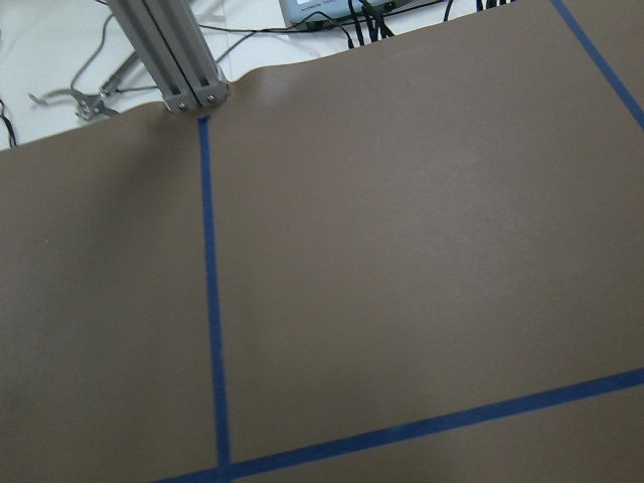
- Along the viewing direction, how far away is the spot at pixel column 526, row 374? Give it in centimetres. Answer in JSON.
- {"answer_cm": 32.6}
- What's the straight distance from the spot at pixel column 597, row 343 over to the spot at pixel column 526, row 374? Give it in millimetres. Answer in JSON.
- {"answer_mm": 55}
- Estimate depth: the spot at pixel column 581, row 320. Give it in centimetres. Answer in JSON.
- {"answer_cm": 33.7}
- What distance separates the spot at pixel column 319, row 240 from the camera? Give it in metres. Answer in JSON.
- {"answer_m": 0.412}
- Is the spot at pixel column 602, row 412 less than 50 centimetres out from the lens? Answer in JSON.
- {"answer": true}
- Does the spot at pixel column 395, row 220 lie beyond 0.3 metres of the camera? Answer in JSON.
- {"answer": true}
